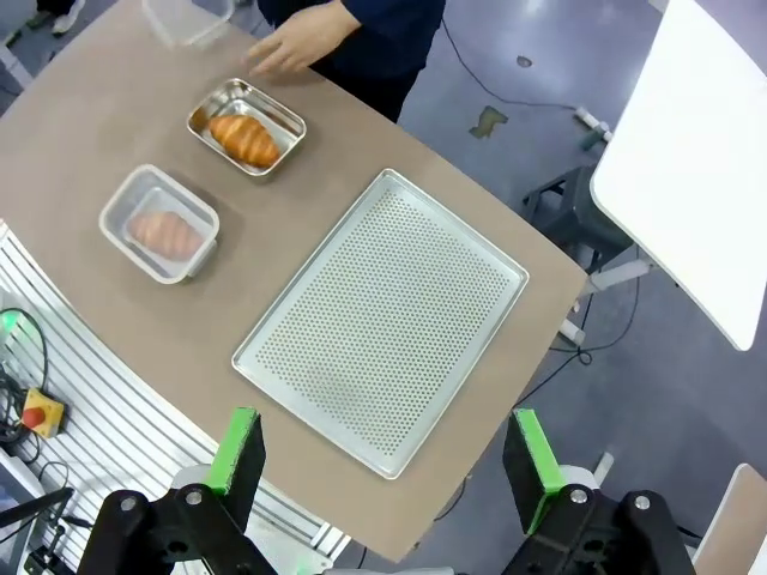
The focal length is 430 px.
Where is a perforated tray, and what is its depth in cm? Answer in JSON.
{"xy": [366, 347], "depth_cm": 65.9}
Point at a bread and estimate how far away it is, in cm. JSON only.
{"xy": [163, 232], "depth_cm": 60.2}
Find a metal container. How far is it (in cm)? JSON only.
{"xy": [235, 96], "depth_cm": 68.0}
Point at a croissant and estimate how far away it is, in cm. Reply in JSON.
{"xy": [243, 137], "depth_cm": 64.2}
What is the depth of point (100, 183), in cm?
64.2
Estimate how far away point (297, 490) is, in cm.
60.8
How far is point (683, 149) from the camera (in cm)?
83.7
